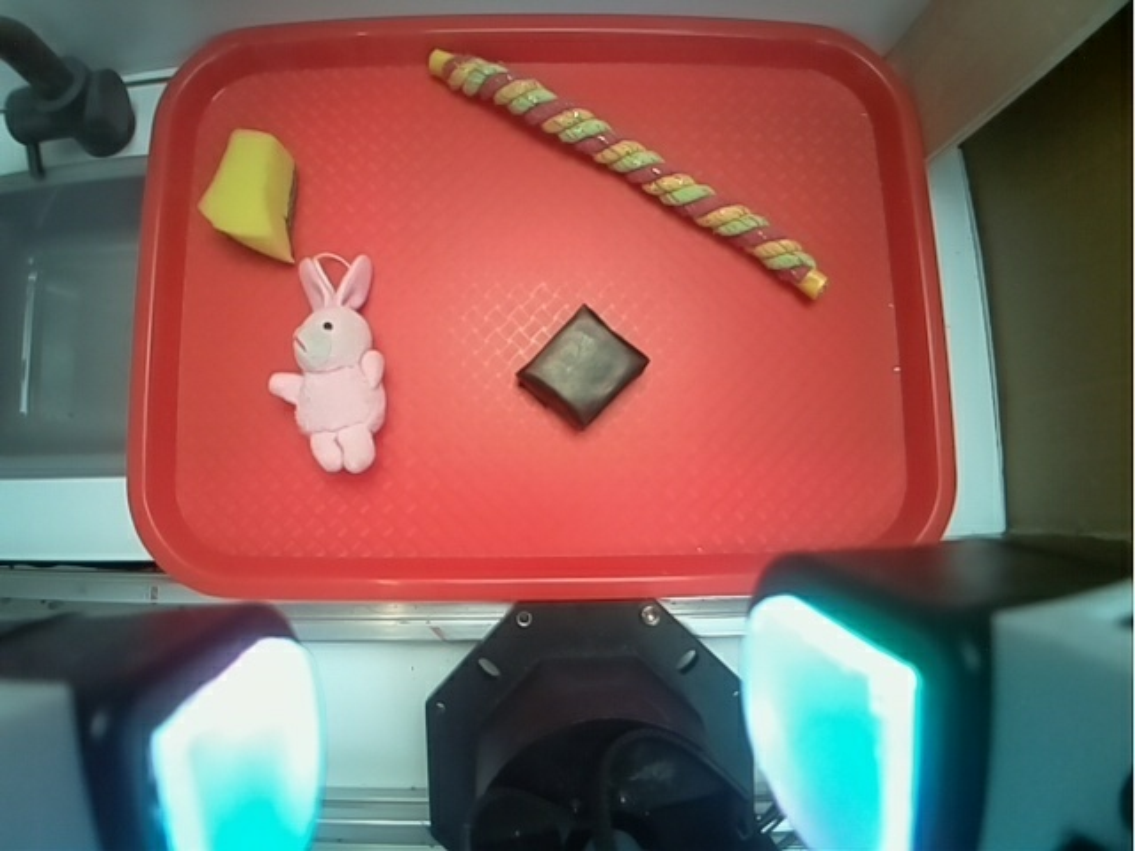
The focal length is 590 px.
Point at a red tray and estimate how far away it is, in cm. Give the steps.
Pixel: (532, 534)
Endpoints: (137, 308), (940, 308)
Size in pixels = 940 − 137 = 803 px
True size ≈ 41.0 cm
Depth = focal length × true size ÷ size in pixels = 590 × 41.0 ÷ 803 = 30.1 cm
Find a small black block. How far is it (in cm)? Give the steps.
Pixel: (584, 364)
Endpoints: (548, 407), (616, 334)
Size in pixels = √((616 − 548)² + (407 − 334)²) = 100 px
True size ≈ 4.7 cm
Depth = focal length × true size ÷ size in pixels = 590 × 4.7 ÷ 100 = 27.7 cm
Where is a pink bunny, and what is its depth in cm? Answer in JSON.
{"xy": [330, 367], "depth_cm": 26.8}
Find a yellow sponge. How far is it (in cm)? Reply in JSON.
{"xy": [250, 192], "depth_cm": 27.2}
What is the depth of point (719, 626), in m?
0.288
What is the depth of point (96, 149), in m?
0.304
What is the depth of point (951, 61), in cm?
27.1
